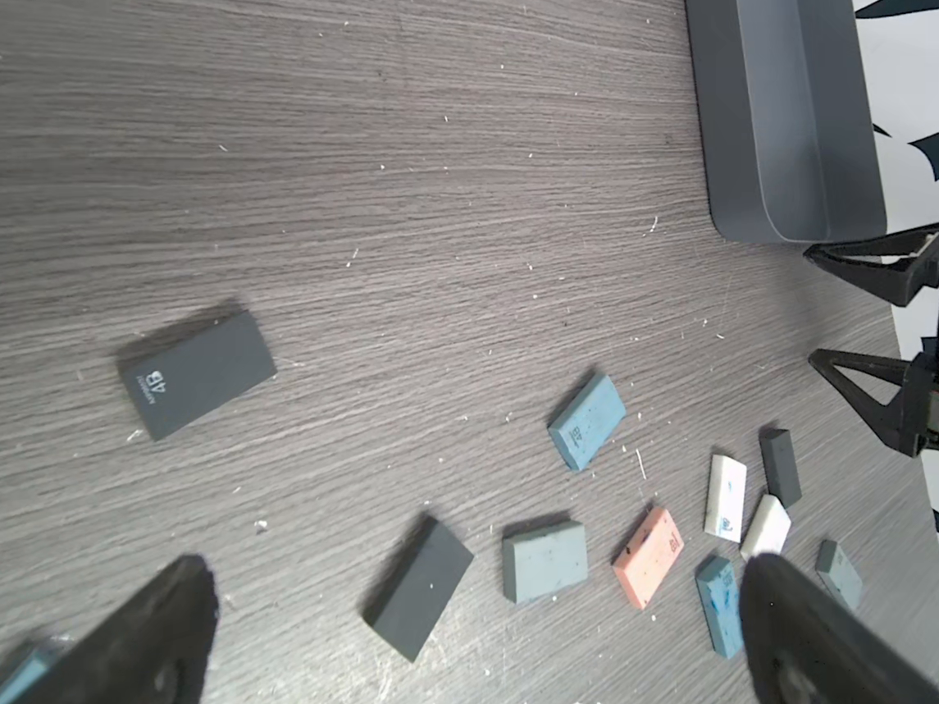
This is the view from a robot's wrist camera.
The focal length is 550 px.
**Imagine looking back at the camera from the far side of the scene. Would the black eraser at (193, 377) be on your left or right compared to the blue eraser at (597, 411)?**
right

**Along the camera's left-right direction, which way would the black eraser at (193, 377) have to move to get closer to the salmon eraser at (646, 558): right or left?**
right

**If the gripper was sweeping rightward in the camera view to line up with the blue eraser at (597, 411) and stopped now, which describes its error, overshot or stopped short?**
stopped short

